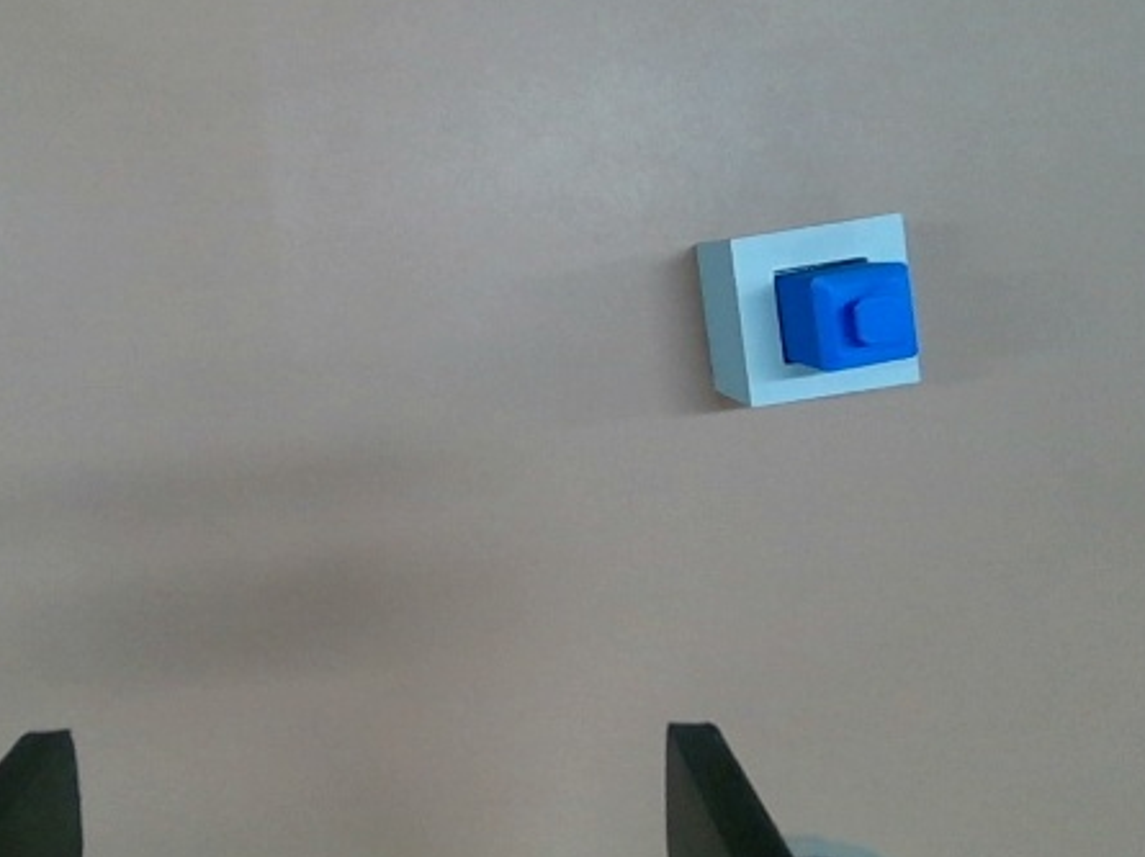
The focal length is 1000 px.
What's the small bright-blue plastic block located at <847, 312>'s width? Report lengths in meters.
That'd be about 0.066 m.
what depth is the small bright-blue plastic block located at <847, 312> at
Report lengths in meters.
Around 0.460 m.
